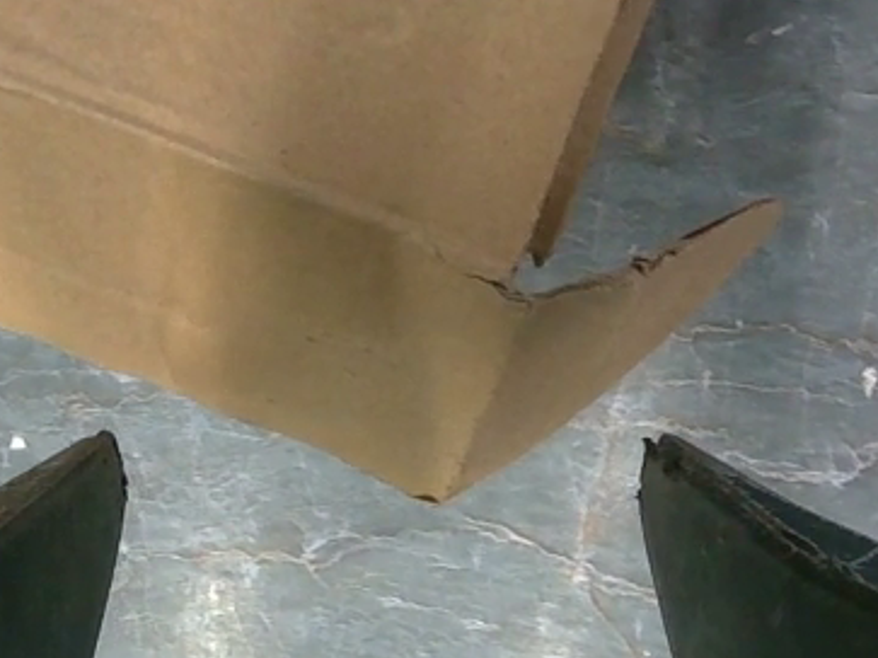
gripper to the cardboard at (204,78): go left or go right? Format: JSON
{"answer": "left"}
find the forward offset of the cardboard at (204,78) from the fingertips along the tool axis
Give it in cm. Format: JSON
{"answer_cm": 1.6}
